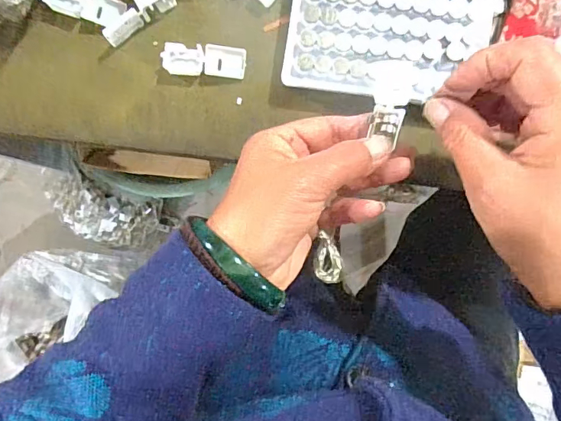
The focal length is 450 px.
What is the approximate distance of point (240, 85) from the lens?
0.316 meters

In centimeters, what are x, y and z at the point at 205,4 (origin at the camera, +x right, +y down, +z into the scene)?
(-5.3, -14.4, 32.0)

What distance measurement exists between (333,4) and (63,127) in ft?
0.667

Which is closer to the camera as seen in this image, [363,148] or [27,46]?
[363,148]

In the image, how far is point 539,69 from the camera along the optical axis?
20.5cm

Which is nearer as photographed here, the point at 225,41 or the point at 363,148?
the point at 363,148

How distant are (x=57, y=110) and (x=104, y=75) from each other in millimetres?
41

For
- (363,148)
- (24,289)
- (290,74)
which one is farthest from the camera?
(24,289)

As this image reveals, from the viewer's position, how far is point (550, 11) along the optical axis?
0.301 m

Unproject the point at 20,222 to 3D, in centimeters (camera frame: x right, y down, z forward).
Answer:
(-58.8, 2.8, 101.2)

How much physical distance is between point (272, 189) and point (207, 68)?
0.119 meters

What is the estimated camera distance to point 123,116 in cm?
31.7

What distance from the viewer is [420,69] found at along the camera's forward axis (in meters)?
0.298

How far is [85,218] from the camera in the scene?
0.899 meters

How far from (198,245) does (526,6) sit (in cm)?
26.2

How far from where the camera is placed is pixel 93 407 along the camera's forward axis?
233 millimetres

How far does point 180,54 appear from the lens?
1.030 feet

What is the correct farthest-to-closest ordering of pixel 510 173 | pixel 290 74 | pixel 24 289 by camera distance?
pixel 24 289
pixel 290 74
pixel 510 173

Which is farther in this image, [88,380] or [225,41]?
[225,41]

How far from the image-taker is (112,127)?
0.315 meters

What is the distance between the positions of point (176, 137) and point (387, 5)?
0.165m

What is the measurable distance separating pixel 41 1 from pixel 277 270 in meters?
0.243

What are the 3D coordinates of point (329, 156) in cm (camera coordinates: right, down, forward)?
(2.7, -3.0, 25.2)
